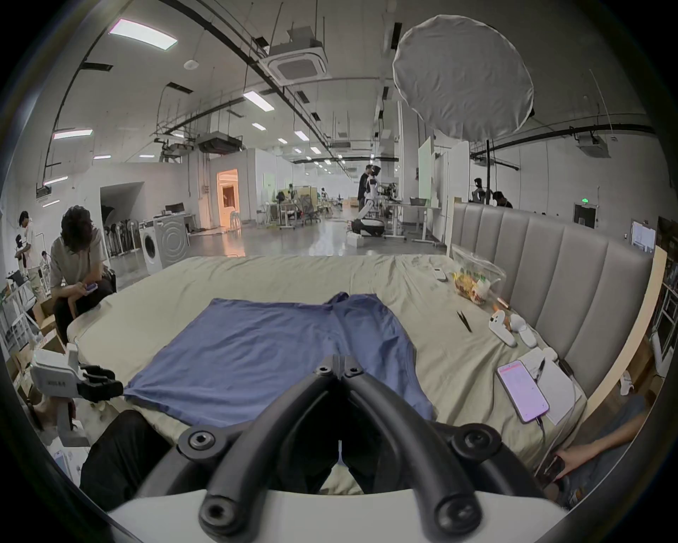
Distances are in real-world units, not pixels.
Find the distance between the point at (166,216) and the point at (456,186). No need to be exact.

14 feet

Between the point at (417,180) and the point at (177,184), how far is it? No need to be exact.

27 feet

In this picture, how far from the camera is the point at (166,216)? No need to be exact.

7 feet

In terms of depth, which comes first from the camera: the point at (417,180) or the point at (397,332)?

The point at (397,332)

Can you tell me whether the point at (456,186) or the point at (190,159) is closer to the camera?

The point at (456,186)

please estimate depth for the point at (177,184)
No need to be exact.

18 feet

